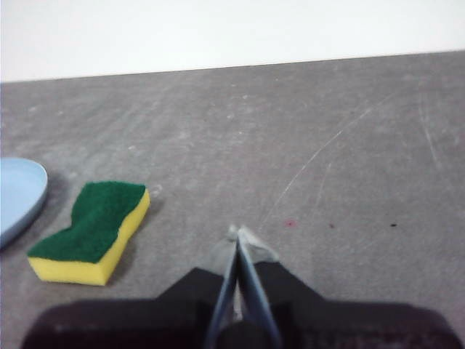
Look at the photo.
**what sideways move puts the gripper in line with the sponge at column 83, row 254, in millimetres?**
Left by 123 millimetres

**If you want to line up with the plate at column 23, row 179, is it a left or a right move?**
Left

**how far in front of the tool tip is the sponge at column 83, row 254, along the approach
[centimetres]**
10.6 centimetres

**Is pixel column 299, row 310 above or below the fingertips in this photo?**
Below

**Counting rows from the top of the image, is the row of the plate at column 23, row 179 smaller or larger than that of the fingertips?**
Smaller

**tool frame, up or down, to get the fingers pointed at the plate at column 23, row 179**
Down

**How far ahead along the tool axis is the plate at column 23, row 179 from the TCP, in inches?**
10.3 inches

